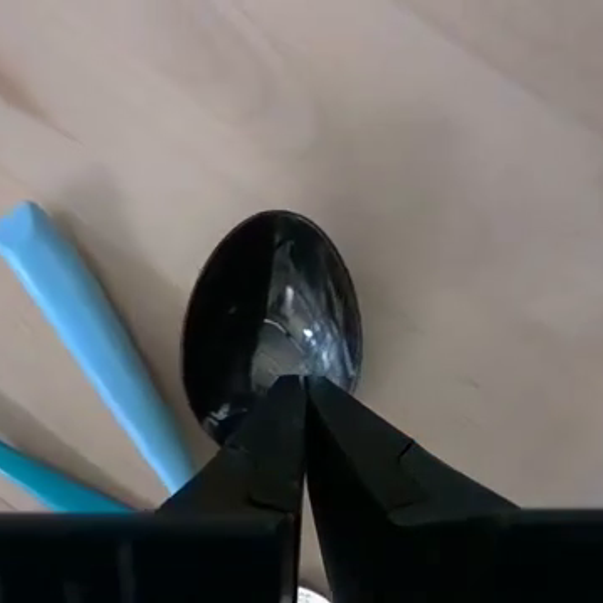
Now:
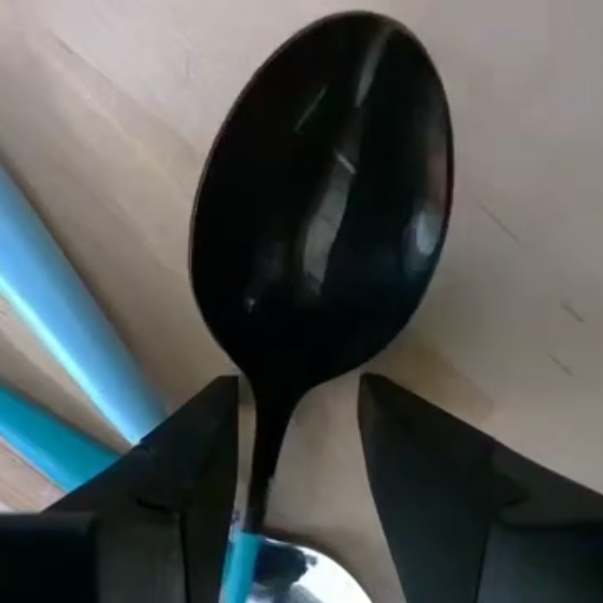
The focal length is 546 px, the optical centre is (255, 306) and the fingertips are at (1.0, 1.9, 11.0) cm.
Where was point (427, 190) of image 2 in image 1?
[338, 324]
